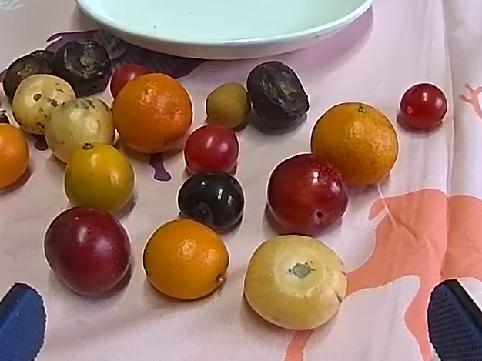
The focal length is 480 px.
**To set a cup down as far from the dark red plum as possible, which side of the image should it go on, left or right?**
right

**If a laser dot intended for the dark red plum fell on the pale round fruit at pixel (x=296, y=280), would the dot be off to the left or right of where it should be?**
right

